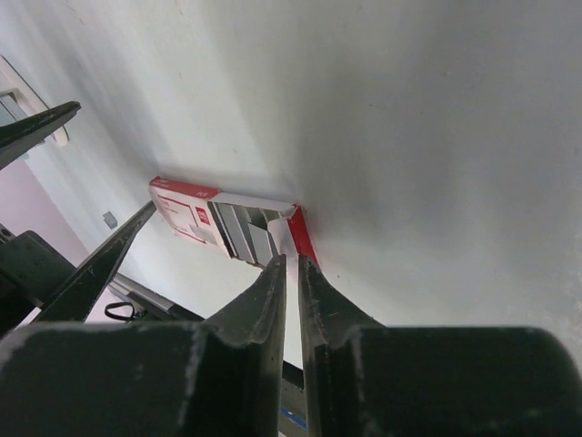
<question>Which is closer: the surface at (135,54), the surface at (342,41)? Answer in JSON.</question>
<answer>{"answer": "surface at (342,41)"}</answer>
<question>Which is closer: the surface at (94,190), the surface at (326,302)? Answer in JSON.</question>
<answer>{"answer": "surface at (326,302)"}</answer>
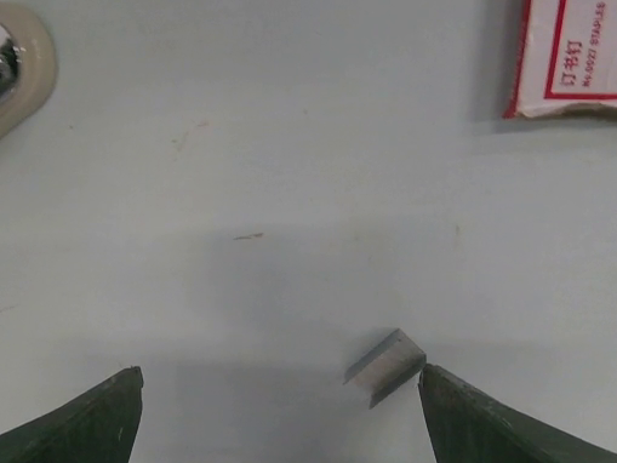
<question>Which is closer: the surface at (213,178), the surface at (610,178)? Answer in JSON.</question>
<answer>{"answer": "surface at (610,178)"}</answer>
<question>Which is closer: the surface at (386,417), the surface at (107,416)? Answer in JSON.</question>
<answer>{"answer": "surface at (107,416)"}</answer>
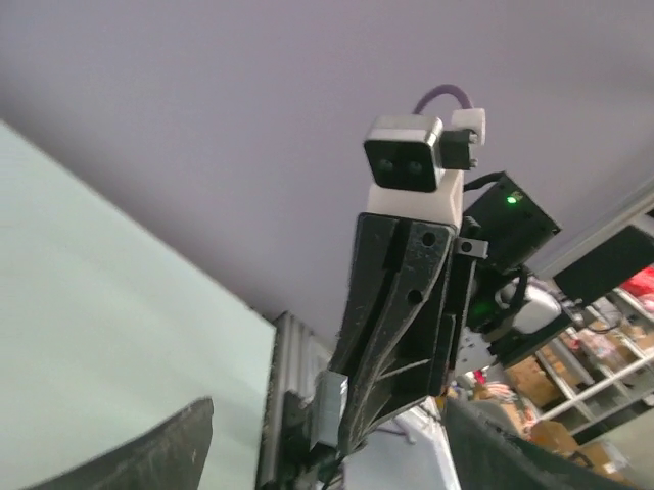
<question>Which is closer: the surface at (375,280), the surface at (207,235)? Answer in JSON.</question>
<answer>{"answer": "surface at (375,280)"}</answer>
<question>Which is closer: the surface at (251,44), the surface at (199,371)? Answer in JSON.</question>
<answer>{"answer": "surface at (199,371)"}</answer>
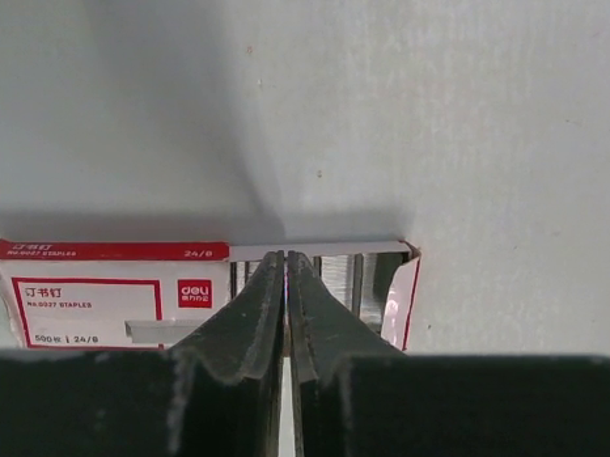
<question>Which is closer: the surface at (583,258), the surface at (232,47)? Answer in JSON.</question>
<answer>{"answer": "surface at (232,47)"}</answer>
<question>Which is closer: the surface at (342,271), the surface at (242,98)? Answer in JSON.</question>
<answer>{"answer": "surface at (242,98)"}</answer>
